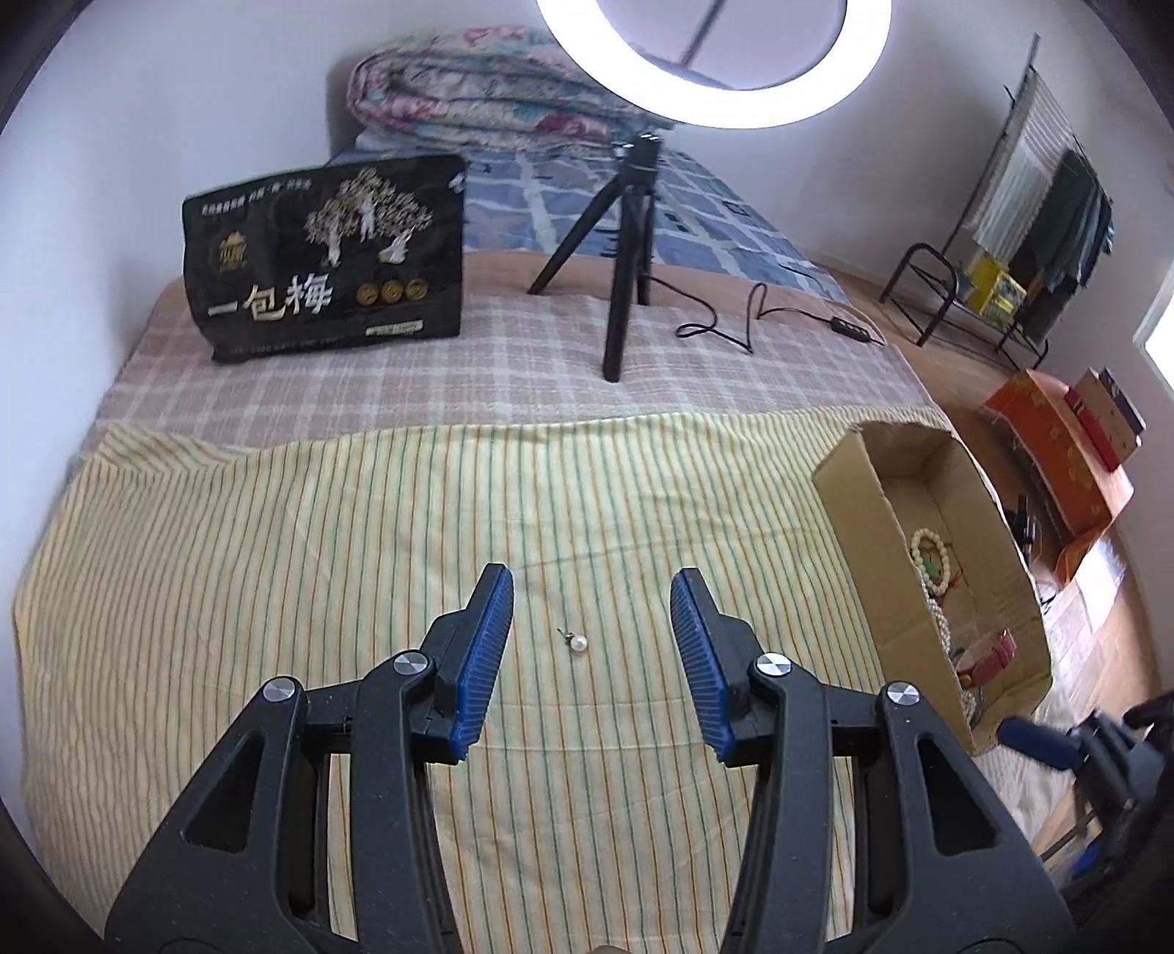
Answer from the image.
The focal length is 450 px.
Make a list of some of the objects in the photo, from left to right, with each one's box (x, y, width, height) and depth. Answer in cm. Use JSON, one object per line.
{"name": "black snack bag", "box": [183, 155, 284, 208], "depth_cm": 27.8}
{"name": "black tripod", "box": [529, 134, 132, 248], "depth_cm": 30.3}
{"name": "cardboard box", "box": [814, 422, 237, 332], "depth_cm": 34.5}

